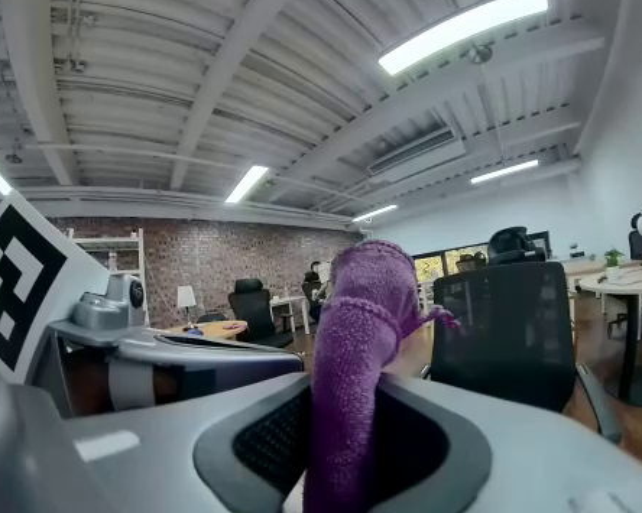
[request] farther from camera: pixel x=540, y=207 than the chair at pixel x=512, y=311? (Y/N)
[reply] Y
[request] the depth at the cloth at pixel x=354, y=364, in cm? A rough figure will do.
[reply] I'd estimate 8 cm.
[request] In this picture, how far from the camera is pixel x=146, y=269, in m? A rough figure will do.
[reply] That's 3.00 m.
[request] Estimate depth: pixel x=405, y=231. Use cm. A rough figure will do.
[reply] 533 cm or so.
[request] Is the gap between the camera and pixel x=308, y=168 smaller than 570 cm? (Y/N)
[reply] Y
